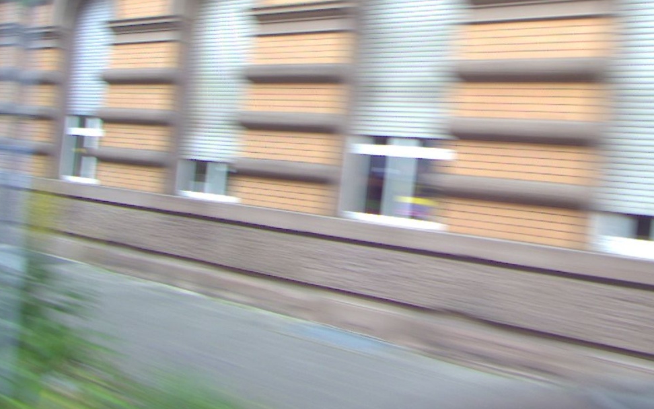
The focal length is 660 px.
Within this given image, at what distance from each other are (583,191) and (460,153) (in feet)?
4.73

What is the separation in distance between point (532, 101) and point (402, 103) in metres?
1.86

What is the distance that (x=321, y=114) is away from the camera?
318 inches

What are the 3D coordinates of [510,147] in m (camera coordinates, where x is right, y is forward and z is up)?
(1.81, 6.39, 0.55)

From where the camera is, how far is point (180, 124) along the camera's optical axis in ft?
33.6

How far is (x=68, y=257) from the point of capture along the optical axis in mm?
11333

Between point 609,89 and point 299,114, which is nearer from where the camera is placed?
point 609,89

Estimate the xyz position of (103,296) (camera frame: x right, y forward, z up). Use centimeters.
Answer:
(-261, 851, -107)

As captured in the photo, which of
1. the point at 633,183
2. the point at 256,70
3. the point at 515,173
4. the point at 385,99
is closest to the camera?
the point at 633,183

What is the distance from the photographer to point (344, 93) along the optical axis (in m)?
8.09

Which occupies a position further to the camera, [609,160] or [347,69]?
[347,69]

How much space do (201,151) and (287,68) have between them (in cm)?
227

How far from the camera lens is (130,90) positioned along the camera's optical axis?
1070cm

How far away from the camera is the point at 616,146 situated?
19.7 ft

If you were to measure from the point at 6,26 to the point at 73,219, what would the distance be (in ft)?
11.7

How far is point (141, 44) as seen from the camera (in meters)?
10.6

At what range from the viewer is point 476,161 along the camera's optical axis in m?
6.67

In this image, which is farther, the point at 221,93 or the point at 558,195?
the point at 221,93

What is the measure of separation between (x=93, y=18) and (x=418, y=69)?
6800 millimetres

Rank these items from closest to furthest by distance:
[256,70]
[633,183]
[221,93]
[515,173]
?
[633,183] < [515,173] < [256,70] < [221,93]

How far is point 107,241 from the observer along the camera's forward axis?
10823 millimetres

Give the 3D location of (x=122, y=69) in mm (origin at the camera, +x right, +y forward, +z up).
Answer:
(-2971, 10756, 1925)

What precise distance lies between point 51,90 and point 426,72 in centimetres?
740
